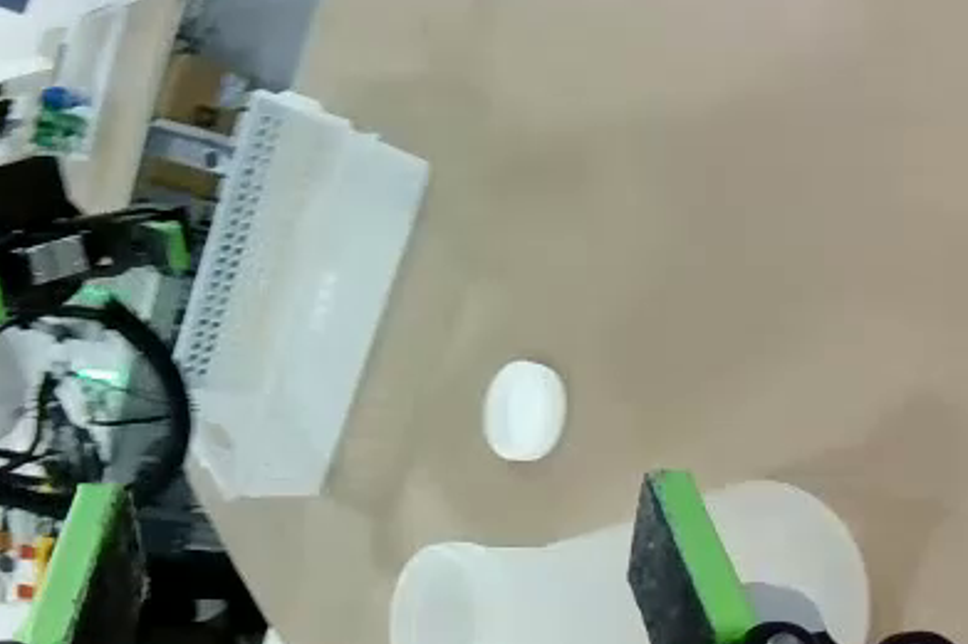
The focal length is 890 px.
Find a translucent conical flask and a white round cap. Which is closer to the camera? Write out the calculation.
Translucent conical flask: at (597, 627), depth ≈ 23.3 cm
White round cap: at (528, 409), depth ≈ 46.6 cm
Comparison: 23.3 < 46.6
Answer: translucent conical flask
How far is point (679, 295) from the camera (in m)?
0.40
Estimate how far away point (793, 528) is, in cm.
28.2
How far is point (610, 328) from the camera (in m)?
0.44
